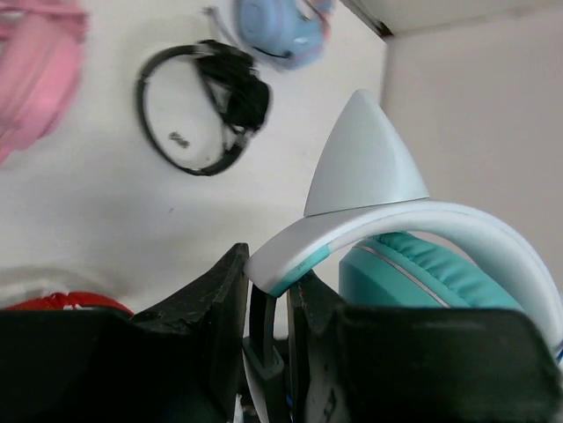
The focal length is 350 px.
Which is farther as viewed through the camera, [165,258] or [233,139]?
[233,139]

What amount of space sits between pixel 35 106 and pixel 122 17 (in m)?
0.185

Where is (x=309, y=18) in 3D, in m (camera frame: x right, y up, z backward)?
(0.039, 0.276, -0.483)

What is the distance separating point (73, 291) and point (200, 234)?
0.544 feet

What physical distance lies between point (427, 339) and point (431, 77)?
2.896 ft

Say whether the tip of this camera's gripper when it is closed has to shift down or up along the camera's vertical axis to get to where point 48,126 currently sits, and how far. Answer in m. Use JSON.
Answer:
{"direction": "up", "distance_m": 0.080}

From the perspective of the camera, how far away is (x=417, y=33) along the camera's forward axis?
31.69 inches

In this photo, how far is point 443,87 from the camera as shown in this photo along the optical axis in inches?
30.17

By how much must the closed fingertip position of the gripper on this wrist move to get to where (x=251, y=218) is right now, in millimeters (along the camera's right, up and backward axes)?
(-42, 10, -399)

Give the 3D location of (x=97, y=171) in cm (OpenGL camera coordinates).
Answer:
(-19.2, 4.5, -35.8)

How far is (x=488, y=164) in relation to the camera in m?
0.710

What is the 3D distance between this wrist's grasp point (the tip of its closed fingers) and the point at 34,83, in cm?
19.7

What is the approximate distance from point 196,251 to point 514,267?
404 mm

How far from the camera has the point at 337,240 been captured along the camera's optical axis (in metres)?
0.112

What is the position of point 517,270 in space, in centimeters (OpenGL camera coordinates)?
(8.6, -2.1, -12.5)

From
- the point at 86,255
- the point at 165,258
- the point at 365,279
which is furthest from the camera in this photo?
the point at 165,258

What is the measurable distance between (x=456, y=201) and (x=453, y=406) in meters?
0.810

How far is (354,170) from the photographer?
0.414 feet

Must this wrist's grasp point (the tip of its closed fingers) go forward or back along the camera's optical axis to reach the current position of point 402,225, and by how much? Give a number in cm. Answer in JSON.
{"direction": "back", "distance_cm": 3.4}

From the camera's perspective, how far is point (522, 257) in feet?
0.406

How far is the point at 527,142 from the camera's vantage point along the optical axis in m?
0.669

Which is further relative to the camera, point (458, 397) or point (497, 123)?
point (497, 123)

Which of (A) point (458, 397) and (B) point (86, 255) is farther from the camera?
(B) point (86, 255)

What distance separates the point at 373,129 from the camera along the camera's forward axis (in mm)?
129

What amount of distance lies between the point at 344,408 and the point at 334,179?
0.100 metres

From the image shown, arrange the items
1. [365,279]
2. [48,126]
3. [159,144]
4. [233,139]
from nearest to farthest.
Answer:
[365,279]
[48,126]
[159,144]
[233,139]

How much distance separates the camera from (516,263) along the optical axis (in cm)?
12.4
